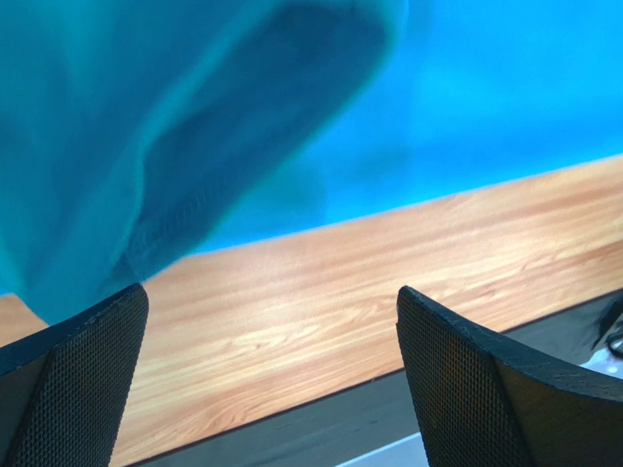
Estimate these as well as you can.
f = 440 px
What margin of depth does point <553, 33> have over point <444, 424>?
6.7 cm.
how far away is point <307, 104> from the camera in this shot
15.0 cm.
In the actual world, point <444, 424> is how far from point <307, 104>?
10.6 cm.
Is point <244, 112> out past 30 cm from the camera?
No.
Which one is closer up, point <541, 220> or point <67, 183>?
Point <67, 183>.
how far away is point <495, 390> from the camera in this shot
8.5 cm.
